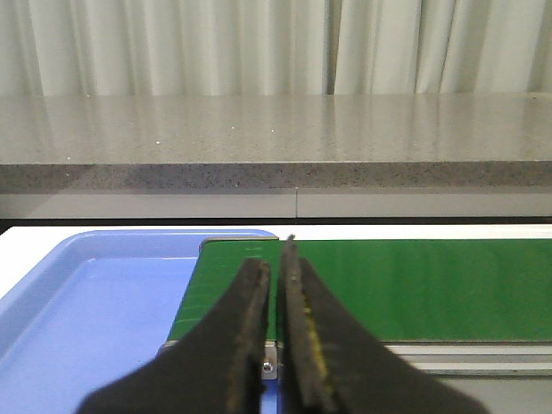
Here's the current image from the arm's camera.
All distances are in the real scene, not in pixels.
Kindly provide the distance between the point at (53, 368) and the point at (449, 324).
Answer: approx. 12.5 in
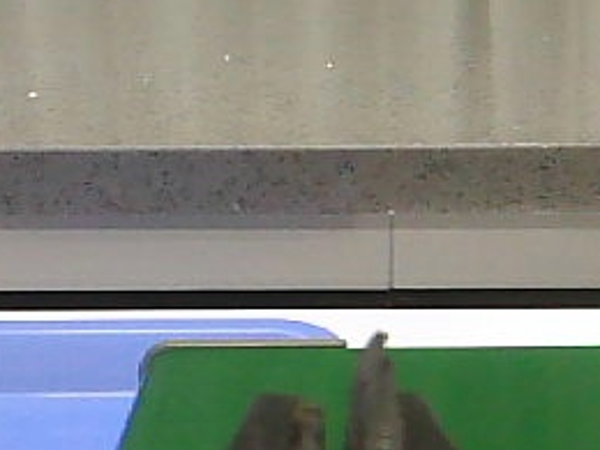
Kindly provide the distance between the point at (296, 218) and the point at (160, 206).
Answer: approx. 2.9 in
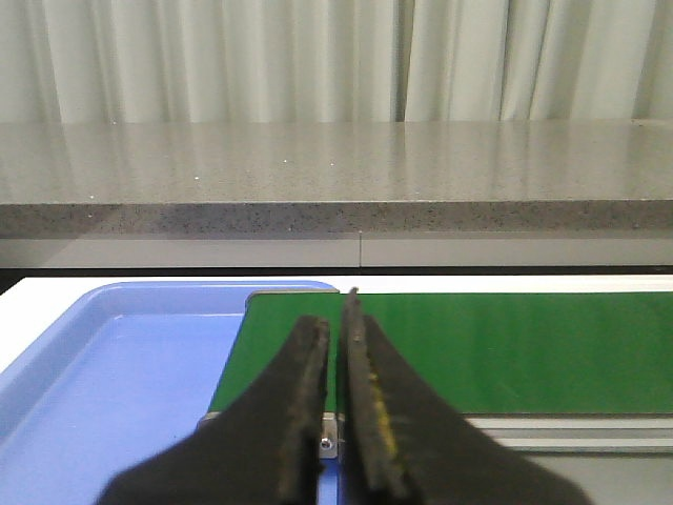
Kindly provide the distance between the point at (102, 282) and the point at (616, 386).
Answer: approx. 21.3 in
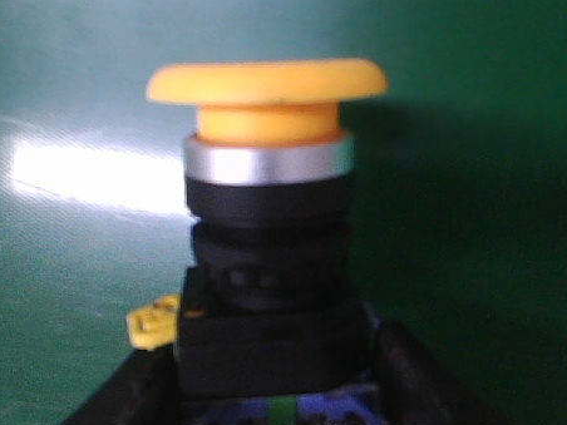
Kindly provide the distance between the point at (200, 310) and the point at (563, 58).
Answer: approx. 4.4 in
